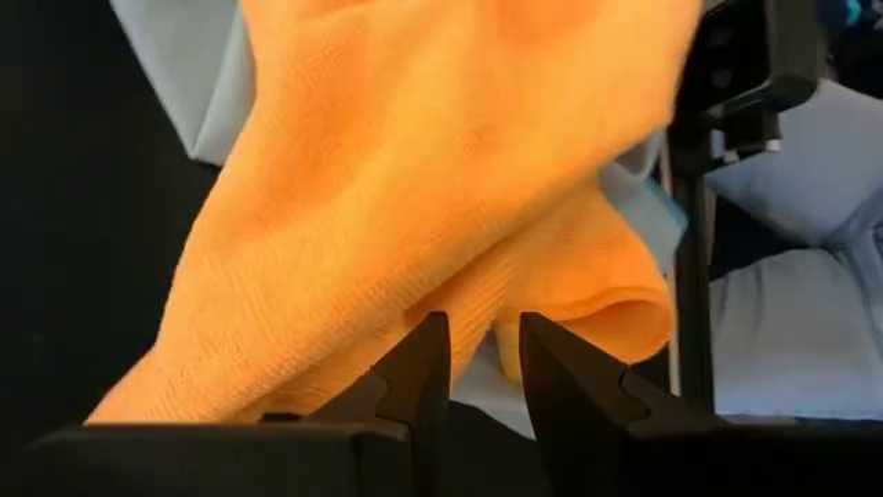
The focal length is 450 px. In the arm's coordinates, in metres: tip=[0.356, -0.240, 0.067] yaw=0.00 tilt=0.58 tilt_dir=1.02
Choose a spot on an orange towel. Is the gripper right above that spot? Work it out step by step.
Orange towel: at (414, 207)
Spot straight below the gripper: (469, 330)
Error right in the image: about -0.018 m
Error up in the image: about 0.030 m
Image right, in the arm's axes = (cos(yaw), sin(yaw)) = (cos(0.00), sin(0.00)) = (1.000, 0.000)
Image up, in the arm's axes = (-sin(yaw), cos(yaw)) = (0.000, 1.000)
Move = error right * image right + error up * image up = -0.018 * (1.000, 0.000) + 0.030 * (0.000, 1.000) = (-0.018, 0.030) m
New position = tip + move = (0.356, -0.240) + (-0.018, 0.030) = (0.338, -0.210) m
Distance to move = sqrt((-0.018)^2 + 0.030^2) = 0.035 m
Lined up (within 0.02 m)? 0.035 >= 0.02, so no
